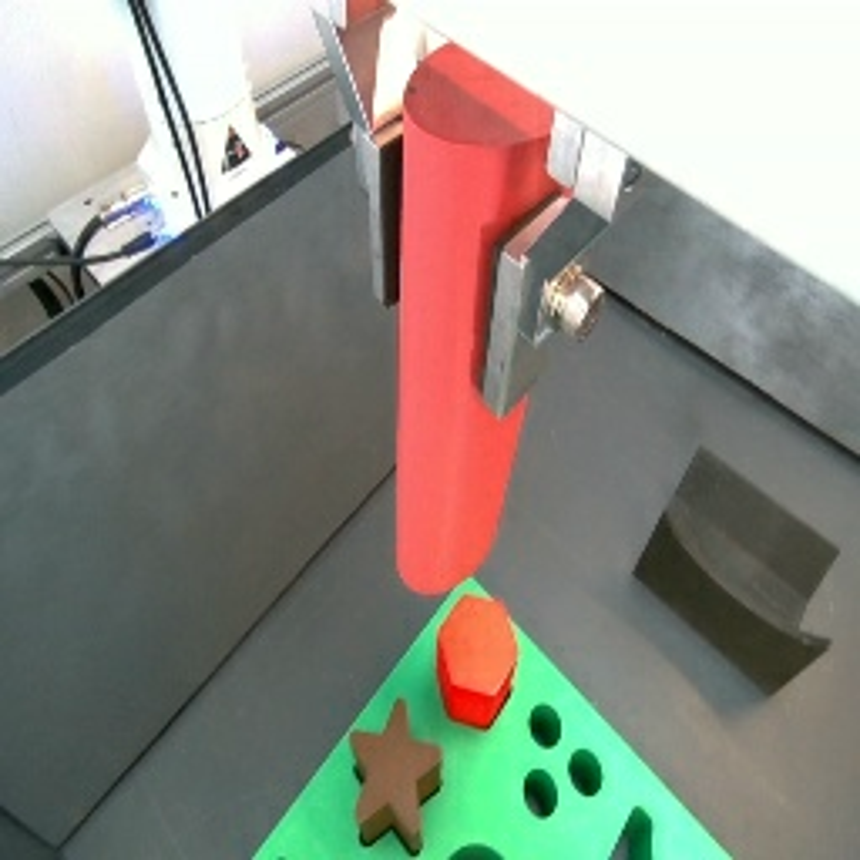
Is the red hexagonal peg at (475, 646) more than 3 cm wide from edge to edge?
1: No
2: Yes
2: Yes
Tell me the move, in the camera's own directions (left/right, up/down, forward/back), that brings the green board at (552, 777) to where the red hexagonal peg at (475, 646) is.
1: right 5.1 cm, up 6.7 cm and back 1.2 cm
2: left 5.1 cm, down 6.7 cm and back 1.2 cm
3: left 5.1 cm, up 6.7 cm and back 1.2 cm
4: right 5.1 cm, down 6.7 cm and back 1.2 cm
3: left 5.1 cm, up 6.7 cm and back 1.2 cm
